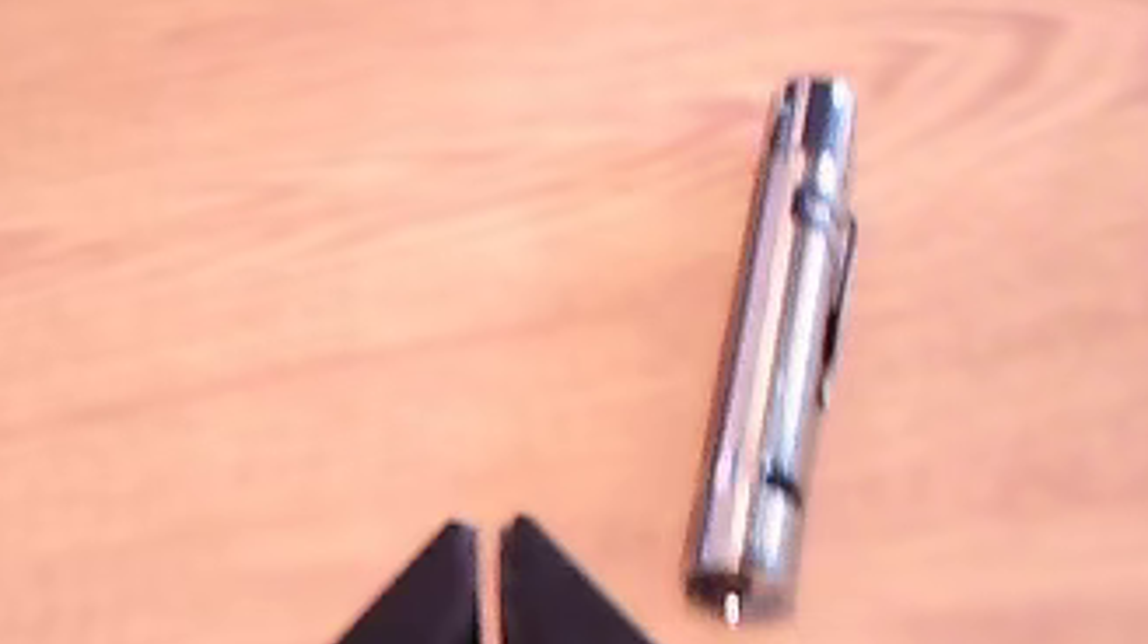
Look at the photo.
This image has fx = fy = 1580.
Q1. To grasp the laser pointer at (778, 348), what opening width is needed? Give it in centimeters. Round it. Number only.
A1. 2

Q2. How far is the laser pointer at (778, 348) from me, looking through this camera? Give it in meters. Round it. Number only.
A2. 0.26

